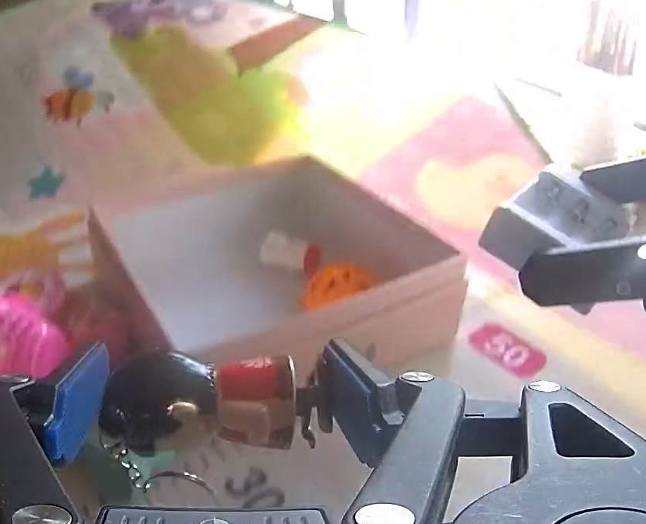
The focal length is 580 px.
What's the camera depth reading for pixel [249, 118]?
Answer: 62.7 cm
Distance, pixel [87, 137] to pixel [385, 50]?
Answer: 37.1 cm
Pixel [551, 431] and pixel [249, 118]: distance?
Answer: 58.4 cm
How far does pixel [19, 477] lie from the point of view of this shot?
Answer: 6.7 cm
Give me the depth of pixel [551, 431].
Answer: 8.5 cm
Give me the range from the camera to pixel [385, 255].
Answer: 44.1 cm
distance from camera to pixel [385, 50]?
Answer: 68.1 cm
